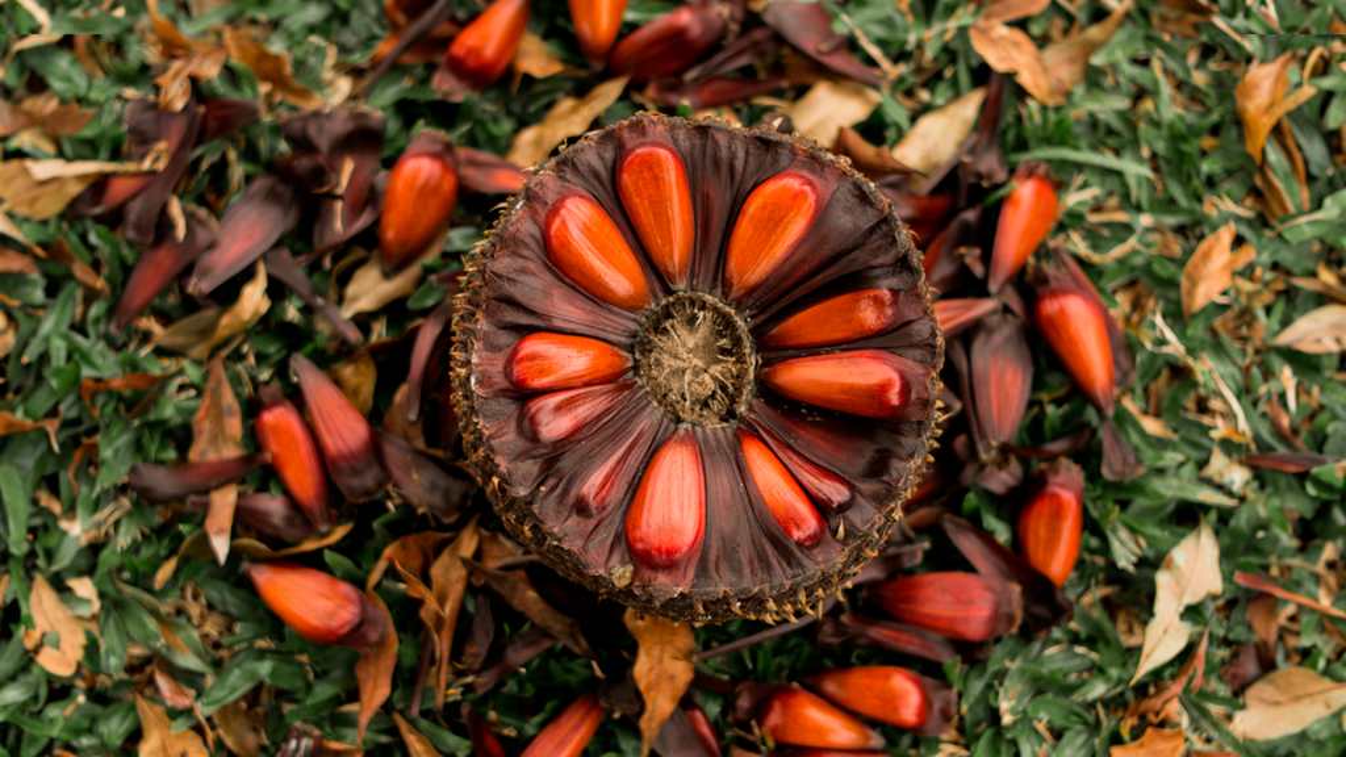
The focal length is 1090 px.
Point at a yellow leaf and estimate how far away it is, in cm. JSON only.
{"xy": [1179, 594], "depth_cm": 41.9}
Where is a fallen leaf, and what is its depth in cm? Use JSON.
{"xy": [217, 446], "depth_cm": 39.6}
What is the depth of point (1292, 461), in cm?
43.4
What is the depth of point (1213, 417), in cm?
44.4
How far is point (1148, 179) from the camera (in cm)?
44.9
